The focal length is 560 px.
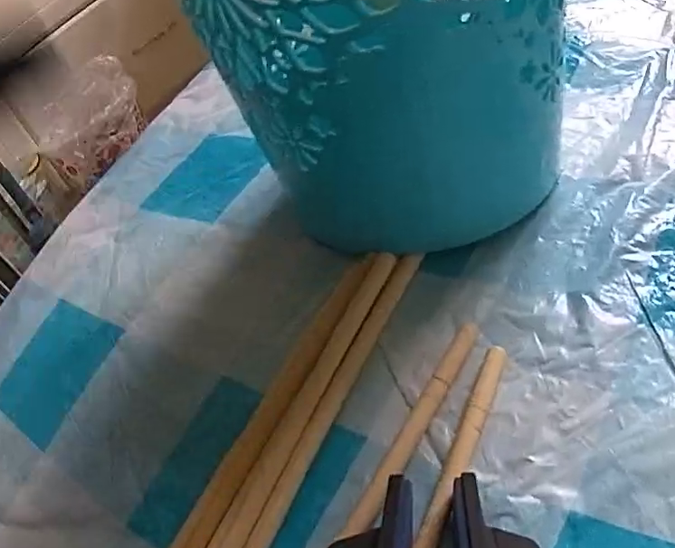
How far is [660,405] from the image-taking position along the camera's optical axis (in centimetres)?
11.6

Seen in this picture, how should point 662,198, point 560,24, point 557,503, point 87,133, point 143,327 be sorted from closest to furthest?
1. point 557,503
2. point 560,24
3. point 662,198
4. point 143,327
5. point 87,133

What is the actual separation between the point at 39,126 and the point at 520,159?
1.187 metres

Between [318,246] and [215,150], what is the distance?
102 millimetres

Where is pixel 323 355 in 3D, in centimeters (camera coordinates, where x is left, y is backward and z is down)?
(0.4, -15.8, 2.3)

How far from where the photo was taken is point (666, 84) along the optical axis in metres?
0.198

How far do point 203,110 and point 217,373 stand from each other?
0.178 meters

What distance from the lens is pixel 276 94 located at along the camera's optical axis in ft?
0.463

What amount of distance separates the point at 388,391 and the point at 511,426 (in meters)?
0.035

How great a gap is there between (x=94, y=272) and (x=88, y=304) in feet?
0.060

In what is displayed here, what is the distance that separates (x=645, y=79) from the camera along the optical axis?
203 millimetres

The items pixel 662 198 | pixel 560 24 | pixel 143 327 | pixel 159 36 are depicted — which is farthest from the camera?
pixel 159 36

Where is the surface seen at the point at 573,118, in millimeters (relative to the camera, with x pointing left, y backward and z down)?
(-88, -198, -63)

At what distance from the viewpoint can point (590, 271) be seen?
150mm

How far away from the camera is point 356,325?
0.161m

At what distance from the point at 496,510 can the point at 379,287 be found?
0.077 metres

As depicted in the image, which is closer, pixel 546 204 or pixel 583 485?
pixel 583 485

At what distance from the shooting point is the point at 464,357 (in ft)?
0.475

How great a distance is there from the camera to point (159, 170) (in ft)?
0.883

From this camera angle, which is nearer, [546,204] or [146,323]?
[546,204]

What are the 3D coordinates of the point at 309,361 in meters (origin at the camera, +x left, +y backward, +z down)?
(0.008, -0.160, 0.025)

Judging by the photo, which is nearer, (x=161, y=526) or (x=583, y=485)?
(x=583, y=485)

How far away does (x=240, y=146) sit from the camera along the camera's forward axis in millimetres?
257
